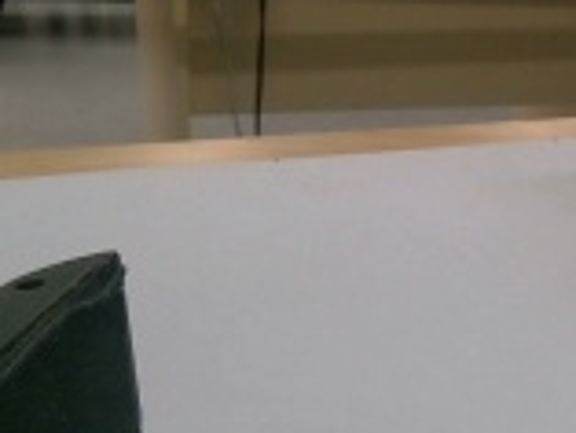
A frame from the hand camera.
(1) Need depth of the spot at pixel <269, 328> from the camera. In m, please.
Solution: Around 0.321 metres.
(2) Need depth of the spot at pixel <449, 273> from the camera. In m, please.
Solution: Around 0.363 metres.
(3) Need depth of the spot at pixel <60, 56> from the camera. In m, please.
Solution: Around 3.480 metres.
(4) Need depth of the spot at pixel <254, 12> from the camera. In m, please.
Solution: Around 1.664 metres.
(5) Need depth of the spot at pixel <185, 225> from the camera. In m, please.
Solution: Around 0.405 metres.
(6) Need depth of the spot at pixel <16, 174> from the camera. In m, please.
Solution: Around 0.516 metres.
